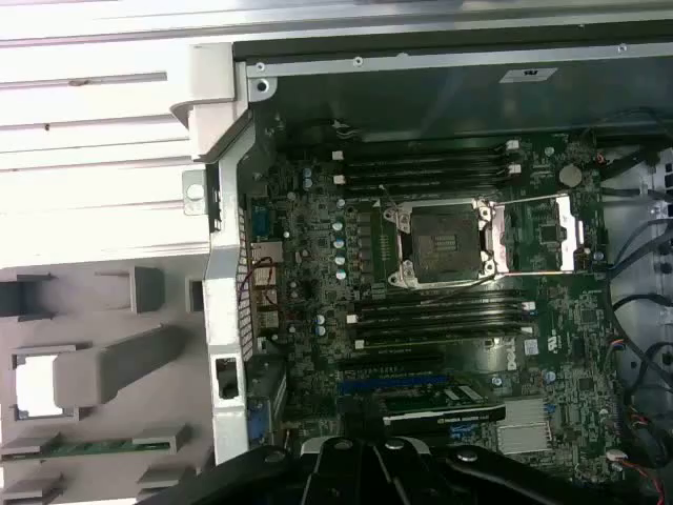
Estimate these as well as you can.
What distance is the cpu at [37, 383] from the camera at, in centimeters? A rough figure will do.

34 cm

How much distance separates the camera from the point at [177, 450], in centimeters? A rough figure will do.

34 cm

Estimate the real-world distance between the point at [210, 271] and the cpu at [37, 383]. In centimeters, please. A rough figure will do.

25 cm

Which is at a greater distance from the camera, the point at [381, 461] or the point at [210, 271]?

the point at [210, 271]

